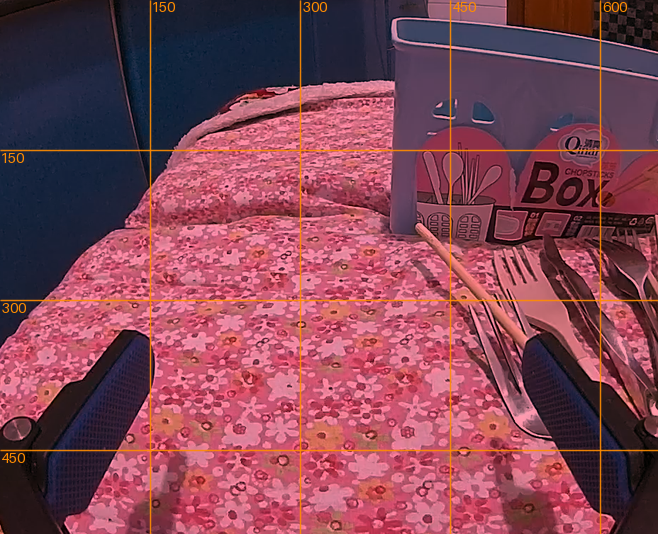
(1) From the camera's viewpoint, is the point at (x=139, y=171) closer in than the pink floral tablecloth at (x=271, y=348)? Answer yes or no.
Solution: no
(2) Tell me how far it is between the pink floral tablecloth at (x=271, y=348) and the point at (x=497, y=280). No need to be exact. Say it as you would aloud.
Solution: four inches
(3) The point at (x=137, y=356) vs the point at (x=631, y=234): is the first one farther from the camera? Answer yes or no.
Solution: no
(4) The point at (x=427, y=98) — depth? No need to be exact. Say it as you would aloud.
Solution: eight inches
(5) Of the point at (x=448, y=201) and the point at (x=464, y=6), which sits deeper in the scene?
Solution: the point at (x=464, y=6)
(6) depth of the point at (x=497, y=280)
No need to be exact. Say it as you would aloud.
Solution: eight inches
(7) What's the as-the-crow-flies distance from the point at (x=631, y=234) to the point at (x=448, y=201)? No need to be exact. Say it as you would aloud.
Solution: five inches
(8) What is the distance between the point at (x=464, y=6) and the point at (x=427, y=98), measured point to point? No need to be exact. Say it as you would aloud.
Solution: fifty-six inches
